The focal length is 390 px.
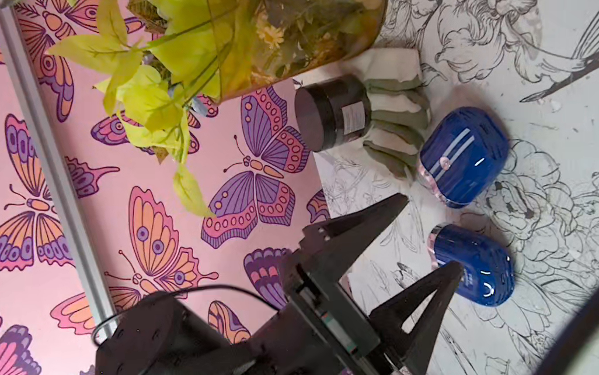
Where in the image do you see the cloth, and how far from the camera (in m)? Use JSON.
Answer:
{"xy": [392, 127], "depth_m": 0.400}

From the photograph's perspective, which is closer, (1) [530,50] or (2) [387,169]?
(1) [530,50]

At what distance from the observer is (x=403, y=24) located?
1.168 ft

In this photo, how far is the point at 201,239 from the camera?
0.682m

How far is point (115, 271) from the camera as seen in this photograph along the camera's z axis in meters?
0.641

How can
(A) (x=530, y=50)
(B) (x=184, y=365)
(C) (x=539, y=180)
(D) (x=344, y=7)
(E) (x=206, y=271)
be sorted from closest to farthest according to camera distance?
(B) (x=184, y=365) < (A) (x=530, y=50) < (C) (x=539, y=180) < (D) (x=344, y=7) < (E) (x=206, y=271)

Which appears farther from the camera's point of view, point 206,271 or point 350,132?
point 206,271

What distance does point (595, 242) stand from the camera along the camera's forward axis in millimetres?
255

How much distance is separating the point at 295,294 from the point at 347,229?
61 millimetres

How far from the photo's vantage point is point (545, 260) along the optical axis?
29.3cm

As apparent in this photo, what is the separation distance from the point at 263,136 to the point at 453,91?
16.96 inches

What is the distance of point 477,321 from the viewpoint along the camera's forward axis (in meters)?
0.387

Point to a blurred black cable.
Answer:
(553, 369)

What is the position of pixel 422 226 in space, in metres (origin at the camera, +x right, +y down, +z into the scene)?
(0.128, 0.038, 0.423)

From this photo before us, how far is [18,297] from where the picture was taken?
598mm

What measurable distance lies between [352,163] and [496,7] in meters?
0.281

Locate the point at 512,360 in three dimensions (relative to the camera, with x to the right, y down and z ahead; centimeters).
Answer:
(18.5, 14.1, 35.8)

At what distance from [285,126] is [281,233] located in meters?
0.183

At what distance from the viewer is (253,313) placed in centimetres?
71.6
